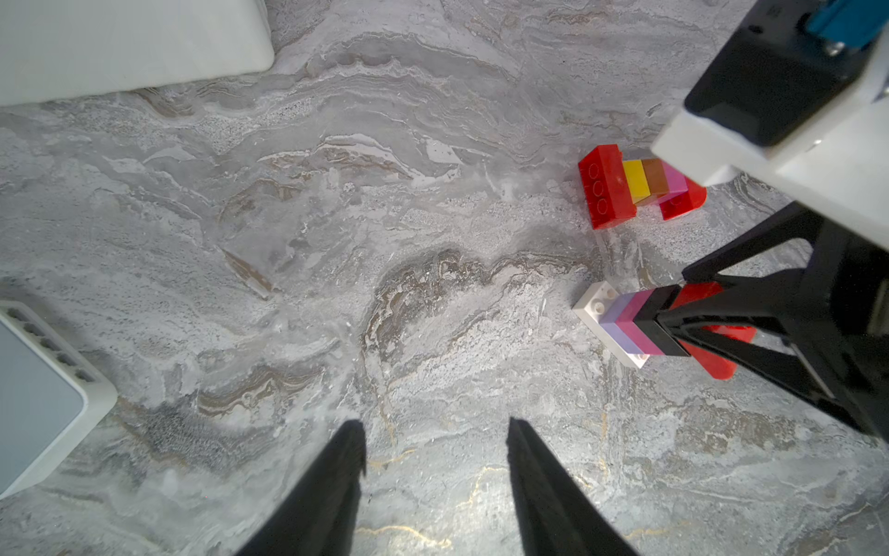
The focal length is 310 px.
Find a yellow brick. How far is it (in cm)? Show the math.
Location: (634, 170)
Edges: (631, 160), (642, 200)
Size in pixels = sqrt((642 - 631)^2 + (200 - 160)^2) = 41 px
True size: about 3.5 cm
Depth = focal length * true size / size in pixels = 310 * 3.5 / 41 = 26.5 cm
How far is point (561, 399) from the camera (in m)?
0.26
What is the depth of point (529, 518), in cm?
8.1
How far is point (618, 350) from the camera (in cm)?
26.0
